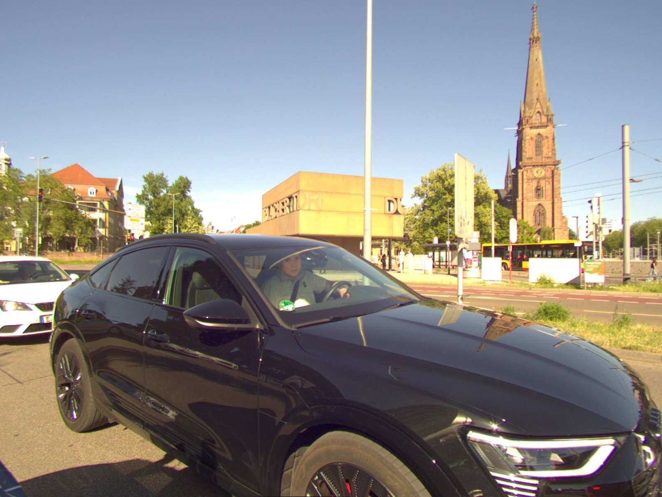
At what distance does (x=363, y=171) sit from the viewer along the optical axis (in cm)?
984

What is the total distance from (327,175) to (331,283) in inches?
1137

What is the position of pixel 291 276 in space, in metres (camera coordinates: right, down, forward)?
(-0.33, 0.22, 3.35)

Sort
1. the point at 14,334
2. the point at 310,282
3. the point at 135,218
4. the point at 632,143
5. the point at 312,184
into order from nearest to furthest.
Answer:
1. the point at 310,282
2. the point at 14,334
3. the point at 632,143
4. the point at 312,184
5. the point at 135,218

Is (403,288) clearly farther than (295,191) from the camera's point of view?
No

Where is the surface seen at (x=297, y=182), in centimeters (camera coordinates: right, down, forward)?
(-259, -492, 3154)

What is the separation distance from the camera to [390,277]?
3.24 metres

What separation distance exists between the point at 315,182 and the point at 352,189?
126 inches

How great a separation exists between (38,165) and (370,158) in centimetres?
5157

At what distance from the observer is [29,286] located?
6.82 m

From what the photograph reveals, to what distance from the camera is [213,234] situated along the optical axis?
2946 mm

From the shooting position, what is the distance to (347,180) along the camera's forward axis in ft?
107

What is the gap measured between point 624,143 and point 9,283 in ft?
75.5

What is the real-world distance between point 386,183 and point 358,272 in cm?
3147

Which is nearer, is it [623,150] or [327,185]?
[623,150]

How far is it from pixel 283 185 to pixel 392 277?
107ft

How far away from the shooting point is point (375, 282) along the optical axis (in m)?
3.17

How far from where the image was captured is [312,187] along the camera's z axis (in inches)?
1242

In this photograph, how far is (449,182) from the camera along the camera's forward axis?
79442mm

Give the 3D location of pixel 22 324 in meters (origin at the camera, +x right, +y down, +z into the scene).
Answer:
(-4.79, 1.15, 6.15)

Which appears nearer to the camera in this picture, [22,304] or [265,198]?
[22,304]

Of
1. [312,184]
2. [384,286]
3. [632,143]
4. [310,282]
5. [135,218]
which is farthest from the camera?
[135,218]

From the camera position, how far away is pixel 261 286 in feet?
11.1
